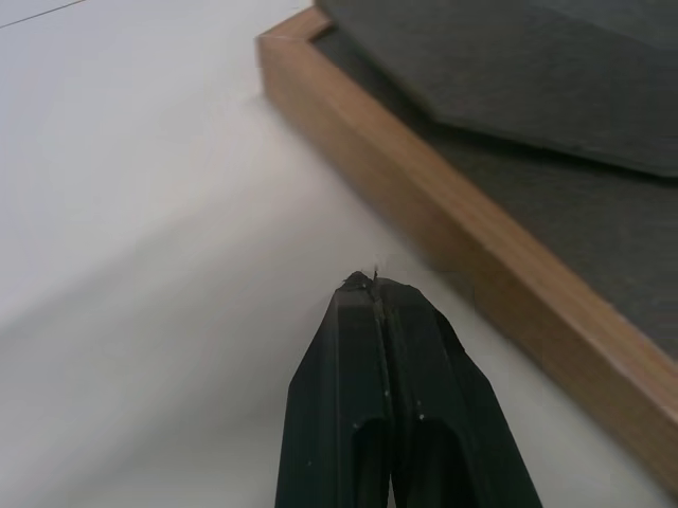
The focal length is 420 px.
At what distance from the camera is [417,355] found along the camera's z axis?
6.4cm

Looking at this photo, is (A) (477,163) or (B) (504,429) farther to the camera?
(A) (477,163)

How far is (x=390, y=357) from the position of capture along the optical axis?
0.065 m

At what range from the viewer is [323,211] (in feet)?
0.382

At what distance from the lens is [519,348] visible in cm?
9.9

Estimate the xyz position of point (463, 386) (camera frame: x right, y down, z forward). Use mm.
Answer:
(19, 20, 64)

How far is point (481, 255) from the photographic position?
87 millimetres

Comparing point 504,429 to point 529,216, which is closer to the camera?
point 504,429

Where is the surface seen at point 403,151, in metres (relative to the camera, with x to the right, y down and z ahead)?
(0.014, -0.023, 0.091)

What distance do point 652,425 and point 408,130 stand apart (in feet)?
0.260

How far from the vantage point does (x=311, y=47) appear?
0.109 metres

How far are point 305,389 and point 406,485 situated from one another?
0.020m

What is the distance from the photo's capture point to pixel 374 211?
115 millimetres

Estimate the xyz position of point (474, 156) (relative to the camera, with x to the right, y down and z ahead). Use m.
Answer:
(0.031, -0.023, 0.095)

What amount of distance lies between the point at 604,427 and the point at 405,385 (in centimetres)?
6.5

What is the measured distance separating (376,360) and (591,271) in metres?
0.054

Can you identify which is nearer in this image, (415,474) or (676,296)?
(415,474)

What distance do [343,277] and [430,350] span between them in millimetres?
46

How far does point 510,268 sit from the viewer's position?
83 millimetres

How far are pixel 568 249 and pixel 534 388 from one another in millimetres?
35

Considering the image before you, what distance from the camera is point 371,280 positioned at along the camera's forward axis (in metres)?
0.083
